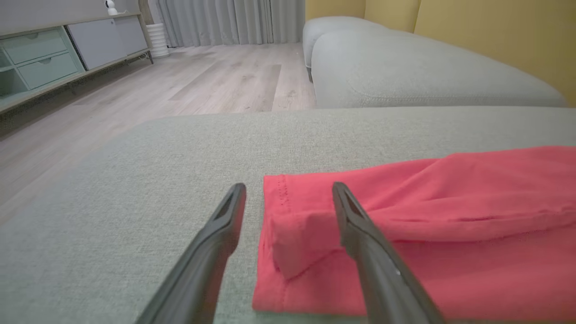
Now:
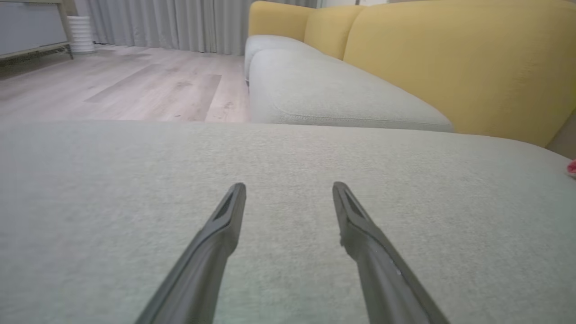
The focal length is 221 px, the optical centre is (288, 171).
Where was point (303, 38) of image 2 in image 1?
[364, 15]
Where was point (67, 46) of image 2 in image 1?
[148, 52]
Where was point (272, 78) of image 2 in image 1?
[344, 61]
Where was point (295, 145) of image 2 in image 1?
[401, 127]
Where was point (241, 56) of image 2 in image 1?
[298, 42]
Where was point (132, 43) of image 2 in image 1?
[198, 43]
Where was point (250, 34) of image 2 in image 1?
[307, 19]
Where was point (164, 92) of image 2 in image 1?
[232, 86]
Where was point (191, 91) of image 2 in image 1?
[255, 83]
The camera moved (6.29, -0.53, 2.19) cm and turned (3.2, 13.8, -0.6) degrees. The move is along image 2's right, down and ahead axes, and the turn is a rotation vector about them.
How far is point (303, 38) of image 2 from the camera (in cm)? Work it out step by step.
Same point in image 1: (364, 15)
Lens distortion: small
Corrected for the turn = (364, 15) rotated by (-3.2, -13.8, 0.6) degrees = (308, 40)
Disparity in x = 308 - 303 = 5 px, too small to triangulate
Depth by eye ≈ 239.2 cm
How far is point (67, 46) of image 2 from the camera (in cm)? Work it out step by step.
Same point in image 1: (148, 52)
Lens distortion: too large to triangulate
Depth by eye ≈ 198.9 cm
